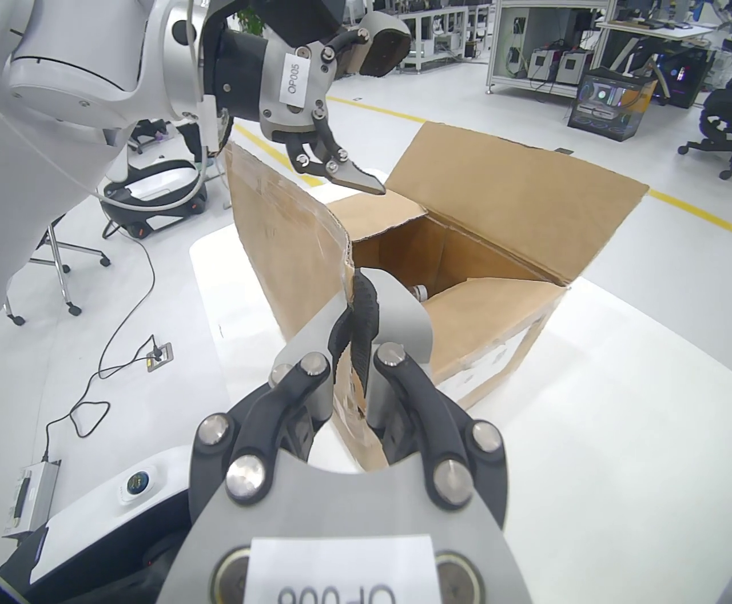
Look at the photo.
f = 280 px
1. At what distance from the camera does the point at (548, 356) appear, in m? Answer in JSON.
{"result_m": 0.378}
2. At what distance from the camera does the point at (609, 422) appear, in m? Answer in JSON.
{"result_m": 0.308}
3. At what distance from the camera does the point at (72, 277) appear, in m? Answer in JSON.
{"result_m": 1.799}
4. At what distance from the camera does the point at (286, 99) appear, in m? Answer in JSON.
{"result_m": 0.198}
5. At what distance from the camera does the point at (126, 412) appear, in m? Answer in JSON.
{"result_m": 1.086}
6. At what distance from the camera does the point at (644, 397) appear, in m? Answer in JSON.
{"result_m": 0.317}
